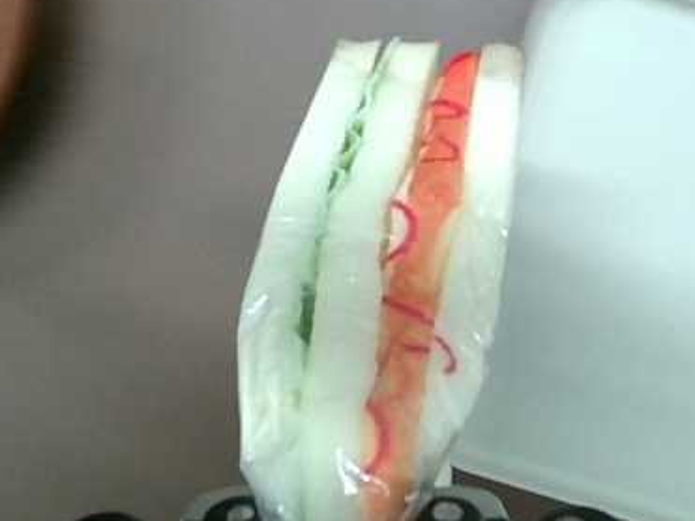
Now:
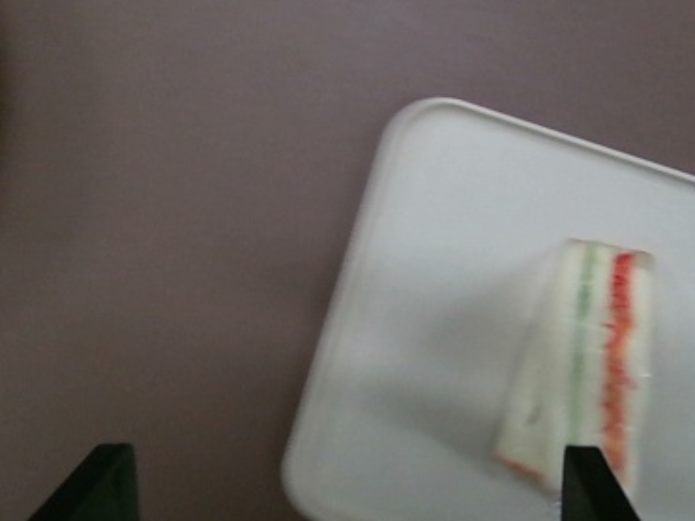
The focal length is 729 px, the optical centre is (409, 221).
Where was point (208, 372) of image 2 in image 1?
hidden
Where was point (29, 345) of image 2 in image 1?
[126, 280]
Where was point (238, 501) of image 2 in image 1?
hidden
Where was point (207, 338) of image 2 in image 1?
hidden
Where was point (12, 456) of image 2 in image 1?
[112, 402]
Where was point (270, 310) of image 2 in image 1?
hidden
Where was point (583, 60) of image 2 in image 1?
out of view
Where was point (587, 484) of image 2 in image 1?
on the gripper
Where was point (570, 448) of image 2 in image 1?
on the gripper
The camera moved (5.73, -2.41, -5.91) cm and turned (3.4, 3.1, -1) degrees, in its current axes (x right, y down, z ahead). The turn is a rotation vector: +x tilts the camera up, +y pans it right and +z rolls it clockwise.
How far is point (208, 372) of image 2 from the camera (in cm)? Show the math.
Match in image 1: hidden, so can't triangulate
Depth by eye ≈ 44.5 cm
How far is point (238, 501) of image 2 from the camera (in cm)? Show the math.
Match in image 1: hidden, so can't triangulate
Depth by eye ≈ 45.2 cm
